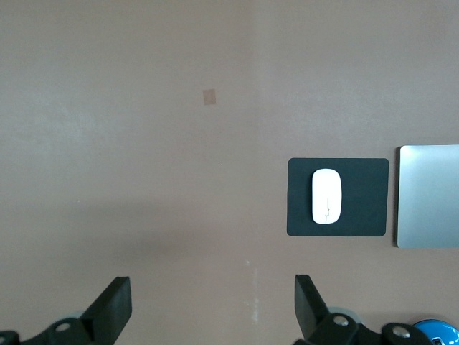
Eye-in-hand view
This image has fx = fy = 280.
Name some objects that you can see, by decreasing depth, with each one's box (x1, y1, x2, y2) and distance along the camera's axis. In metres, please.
1. silver laptop: [397, 144, 459, 248], 0.570 m
2. black mouse pad: [287, 158, 389, 236], 0.569 m
3. white computer mouse: [312, 169, 342, 224], 0.562 m

